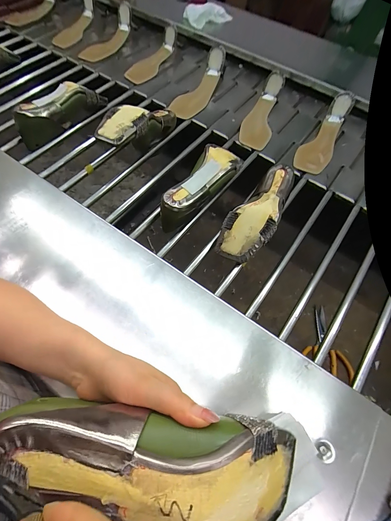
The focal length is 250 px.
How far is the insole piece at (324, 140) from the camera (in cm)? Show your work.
Opposite edges: (352, 95), (297, 170)
Actual span ≈ 21.8 cm
Span in the image = √((352 − 297)² + (170 − 95)²) = 93 px
Depth = focal length × actual span / span in the image = 250 × 21.8 / 93 = 58.6 cm
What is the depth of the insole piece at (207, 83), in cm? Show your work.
Opposite edges: (225, 52), (176, 117)
Actual span ≈ 21.1 cm
Span in the image = √((225 − 176)² + (117 − 52)²) = 81 px
Depth = focal length × actual span / span in the image = 250 × 21.1 / 81 = 65.1 cm
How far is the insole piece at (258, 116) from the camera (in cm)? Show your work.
Opposite edges: (274, 71), (255, 150)
Actual span ≈ 20.1 cm
Span in the image = √((274 − 255)² + (150 − 71)²) = 81 px
Depth = focal length × actual span / span in the image = 250 × 20.1 / 81 = 62.0 cm
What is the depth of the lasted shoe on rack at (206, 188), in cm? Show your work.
Opposite edges: (231, 152), (162, 230)
Actual span ≈ 20.5 cm
Span in the image = √((231 − 162)² + (230 − 152)²) = 104 px
Depth = focal length × actual span / span in the image = 250 × 20.5 / 104 = 49.3 cm
